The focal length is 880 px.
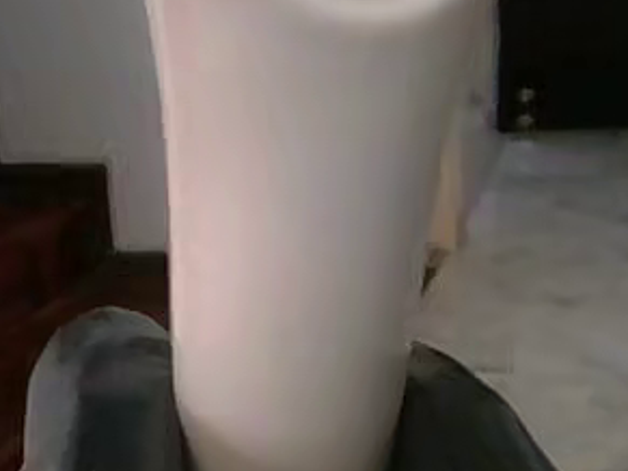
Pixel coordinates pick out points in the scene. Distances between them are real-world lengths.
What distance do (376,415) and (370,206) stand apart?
1.9cm

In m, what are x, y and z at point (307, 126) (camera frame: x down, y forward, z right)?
(-0.007, 0.062, -0.001)

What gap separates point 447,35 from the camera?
0.06 meters

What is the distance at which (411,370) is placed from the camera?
82 mm

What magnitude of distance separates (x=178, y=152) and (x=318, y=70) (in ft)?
0.04

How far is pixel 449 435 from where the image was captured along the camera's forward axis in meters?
0.07

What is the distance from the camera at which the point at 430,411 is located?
78mm

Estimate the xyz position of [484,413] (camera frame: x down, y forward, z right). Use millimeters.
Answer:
(16, 77, 15)

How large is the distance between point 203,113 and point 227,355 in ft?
0.06

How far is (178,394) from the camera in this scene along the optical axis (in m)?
0.07

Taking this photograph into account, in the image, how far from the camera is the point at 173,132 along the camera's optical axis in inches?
2.60

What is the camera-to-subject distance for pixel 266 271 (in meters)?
0.07

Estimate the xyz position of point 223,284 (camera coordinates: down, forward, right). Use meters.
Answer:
(0.004, 0.067, -0.007)

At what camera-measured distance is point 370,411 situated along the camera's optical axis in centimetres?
7.3

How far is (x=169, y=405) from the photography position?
0.242ft
